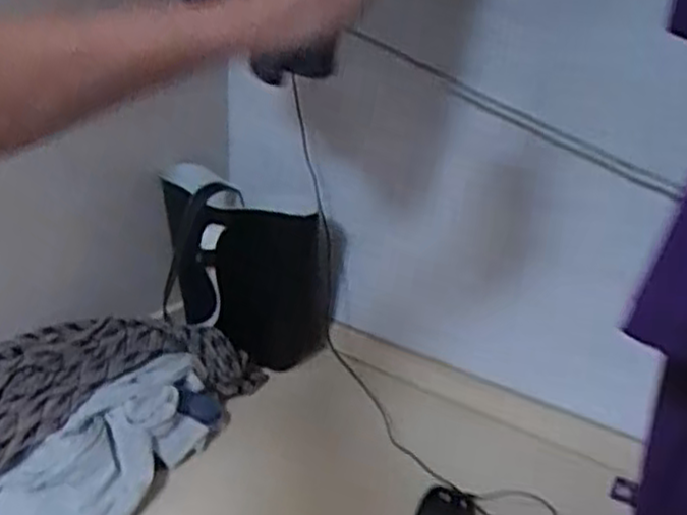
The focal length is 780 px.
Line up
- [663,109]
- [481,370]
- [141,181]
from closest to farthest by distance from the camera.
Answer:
[663,109] → [481,370] → [141,181]

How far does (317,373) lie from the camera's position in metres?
1.167

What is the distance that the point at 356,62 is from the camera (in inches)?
42.10

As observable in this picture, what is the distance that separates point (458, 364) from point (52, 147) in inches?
30.89

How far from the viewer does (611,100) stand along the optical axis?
0.781 meters

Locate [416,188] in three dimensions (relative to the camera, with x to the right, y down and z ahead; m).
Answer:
(0.108, -0.101, 1.139)

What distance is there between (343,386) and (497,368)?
0.733 ft

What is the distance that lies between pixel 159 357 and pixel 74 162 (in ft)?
1.498

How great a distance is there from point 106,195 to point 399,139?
53.6cm

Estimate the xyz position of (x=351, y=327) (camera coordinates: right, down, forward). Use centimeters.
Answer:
(1.3, 11.2, 124.5)

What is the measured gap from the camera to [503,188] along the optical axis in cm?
102.2

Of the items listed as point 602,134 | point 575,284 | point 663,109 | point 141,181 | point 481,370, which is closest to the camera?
point 663,109

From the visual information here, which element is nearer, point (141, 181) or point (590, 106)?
point (590, 106)

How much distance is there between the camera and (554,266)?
1.021 meters

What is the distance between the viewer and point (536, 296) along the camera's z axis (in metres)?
1.056

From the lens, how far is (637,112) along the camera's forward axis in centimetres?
77.9

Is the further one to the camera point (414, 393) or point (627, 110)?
point (414, 393)

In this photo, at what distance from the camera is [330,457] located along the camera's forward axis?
1022 mm

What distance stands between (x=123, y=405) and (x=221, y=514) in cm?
18.5

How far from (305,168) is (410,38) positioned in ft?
1.043

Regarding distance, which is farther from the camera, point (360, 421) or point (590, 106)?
point (360, 421)

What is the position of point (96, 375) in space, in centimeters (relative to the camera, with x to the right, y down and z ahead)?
(-32.8, 15.6, 103.9)

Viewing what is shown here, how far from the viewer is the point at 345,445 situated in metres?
1.035
